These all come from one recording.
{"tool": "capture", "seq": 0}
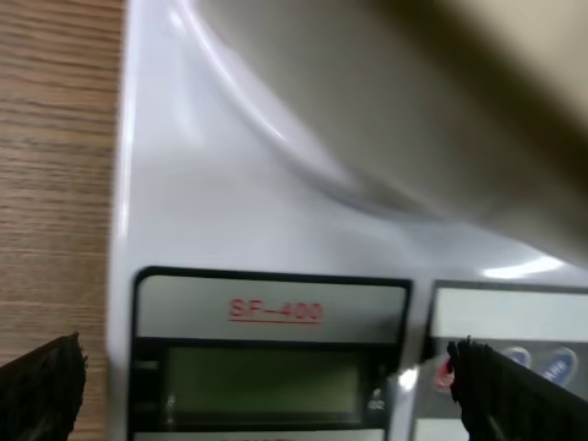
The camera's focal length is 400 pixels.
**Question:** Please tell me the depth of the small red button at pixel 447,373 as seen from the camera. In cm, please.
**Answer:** Approximately 10.7 centimetres.

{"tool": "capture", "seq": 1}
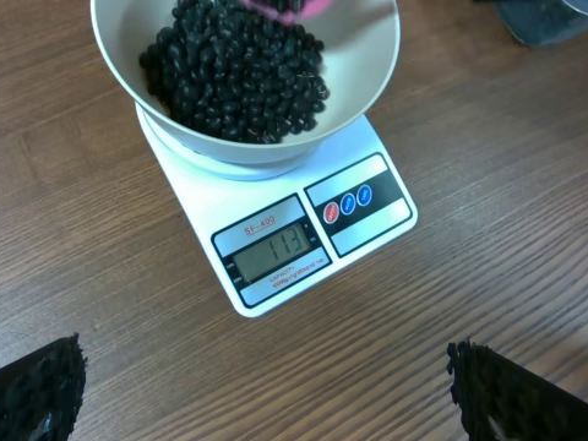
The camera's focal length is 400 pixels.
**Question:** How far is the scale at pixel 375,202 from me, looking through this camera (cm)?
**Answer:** Approximately 29.3 centimetres.

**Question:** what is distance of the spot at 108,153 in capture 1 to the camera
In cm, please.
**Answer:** Approximately 28.4 centimetres.

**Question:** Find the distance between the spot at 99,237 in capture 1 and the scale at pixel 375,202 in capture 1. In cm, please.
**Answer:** Approximately 19.6 centimetres.

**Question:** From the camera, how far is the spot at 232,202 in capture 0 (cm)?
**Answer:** Approximately 9.2 centimetres.

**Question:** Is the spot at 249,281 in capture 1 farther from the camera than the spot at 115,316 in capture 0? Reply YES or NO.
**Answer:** YES.

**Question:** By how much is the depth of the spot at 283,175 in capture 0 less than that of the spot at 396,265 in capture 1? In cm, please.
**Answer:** 21.1 centimetres.

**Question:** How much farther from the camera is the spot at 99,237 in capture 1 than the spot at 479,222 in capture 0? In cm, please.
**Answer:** 16.7 centimetres.

